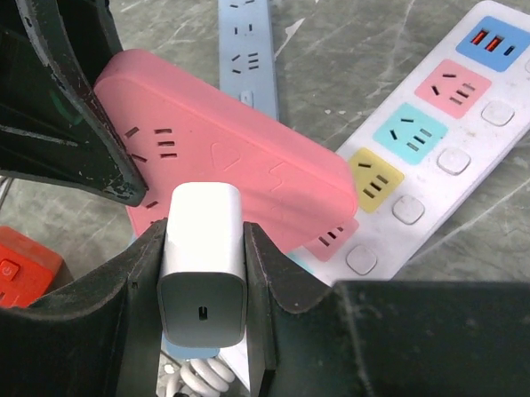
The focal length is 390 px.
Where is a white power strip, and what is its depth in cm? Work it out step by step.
Pixel: (451, 121)
Edge pixels: (388, 97), (479, 183)
Apparent size = √((479 - 388)² + (183 - 97)²) = 125 px
Actual size ≈ 7.8 cm
Depth = focal length · actual size / apparent size = 390 · 7.8 / 125 = 24.3 cm
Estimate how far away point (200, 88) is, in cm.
17.4
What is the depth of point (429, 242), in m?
0.251
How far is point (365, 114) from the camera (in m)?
0.295
